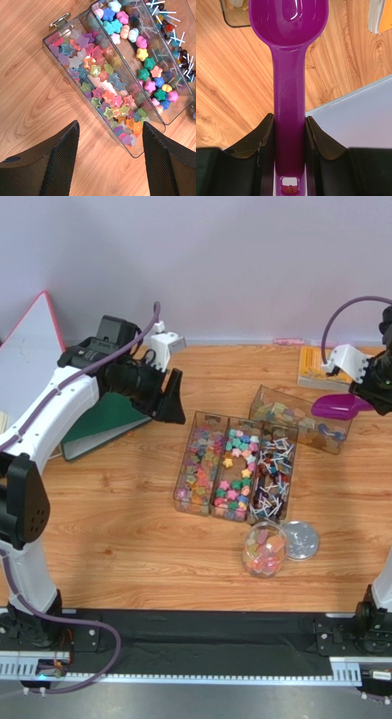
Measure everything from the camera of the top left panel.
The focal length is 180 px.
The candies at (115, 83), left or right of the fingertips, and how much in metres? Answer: right: 0.006
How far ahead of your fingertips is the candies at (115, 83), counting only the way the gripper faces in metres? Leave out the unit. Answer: 0.154
